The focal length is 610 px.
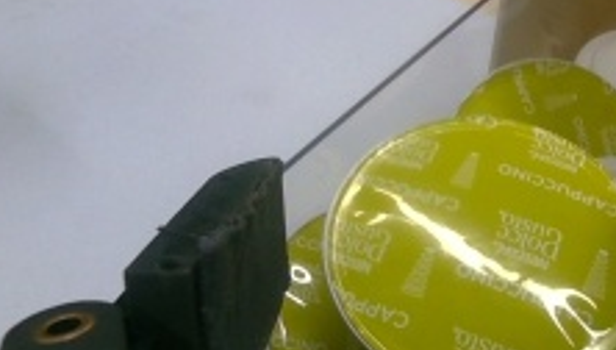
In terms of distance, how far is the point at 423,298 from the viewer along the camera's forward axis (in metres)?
0.081

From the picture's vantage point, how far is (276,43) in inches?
15.79

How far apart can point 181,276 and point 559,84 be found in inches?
4.16

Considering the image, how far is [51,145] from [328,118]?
14.4 cm

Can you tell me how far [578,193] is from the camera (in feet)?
0.284

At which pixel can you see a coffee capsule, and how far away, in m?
(486, 254), 0.083 m

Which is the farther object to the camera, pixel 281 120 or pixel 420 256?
pixel 281 120

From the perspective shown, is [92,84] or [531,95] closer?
[531,95]

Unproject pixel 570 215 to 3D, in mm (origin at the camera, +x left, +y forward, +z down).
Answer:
(-39, 85, 6)

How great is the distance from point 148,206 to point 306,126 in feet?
0.307

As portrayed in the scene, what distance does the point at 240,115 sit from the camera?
351 mm

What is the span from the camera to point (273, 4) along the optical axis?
1.418 feet

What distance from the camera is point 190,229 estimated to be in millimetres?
78

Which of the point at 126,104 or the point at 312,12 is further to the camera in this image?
the point at 312,12

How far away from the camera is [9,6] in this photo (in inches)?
16.75

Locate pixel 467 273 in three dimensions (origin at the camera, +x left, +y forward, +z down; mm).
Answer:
(-22, 82, 14)

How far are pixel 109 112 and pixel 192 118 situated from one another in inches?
1.77

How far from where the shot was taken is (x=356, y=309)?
8.1 centimetres
